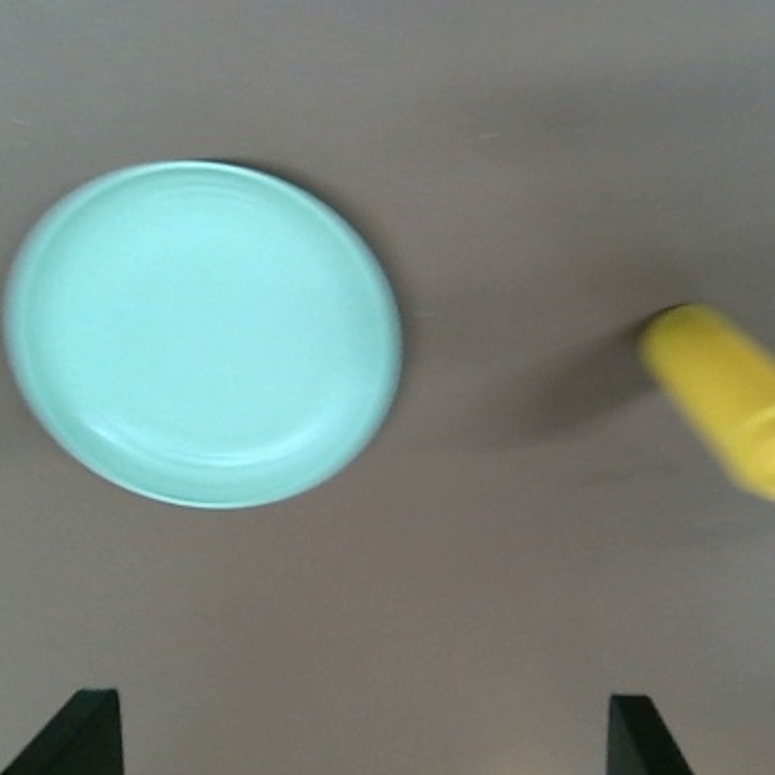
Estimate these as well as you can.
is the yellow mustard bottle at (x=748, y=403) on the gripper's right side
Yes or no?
Yes.
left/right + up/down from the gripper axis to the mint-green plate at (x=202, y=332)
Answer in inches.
4.4 in left / 2.7 in up.
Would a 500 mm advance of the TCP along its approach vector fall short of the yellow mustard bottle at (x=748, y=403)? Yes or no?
No.
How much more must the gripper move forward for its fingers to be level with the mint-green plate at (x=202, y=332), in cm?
30.5 cm.
